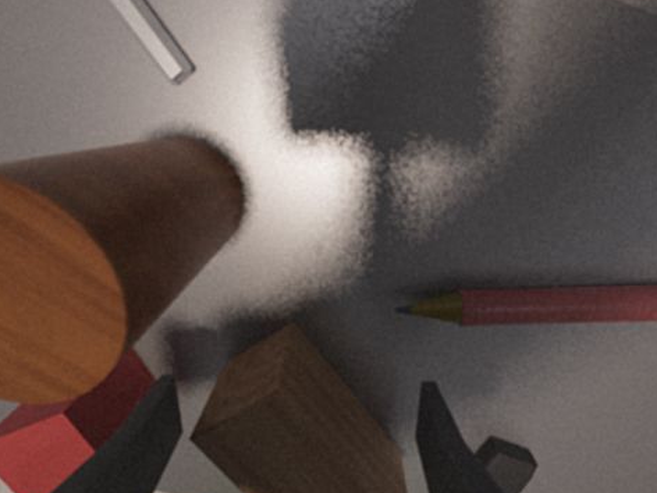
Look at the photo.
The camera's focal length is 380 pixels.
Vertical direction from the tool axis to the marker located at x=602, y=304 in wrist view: up
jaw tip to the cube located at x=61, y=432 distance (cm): 6.9
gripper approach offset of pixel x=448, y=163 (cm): 2.5
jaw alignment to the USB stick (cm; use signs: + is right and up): 7.6, -4.0
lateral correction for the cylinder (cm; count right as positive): -3.0
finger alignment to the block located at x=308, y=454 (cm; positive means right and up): 0.4, -0.7
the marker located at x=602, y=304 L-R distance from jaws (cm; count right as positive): 9.3
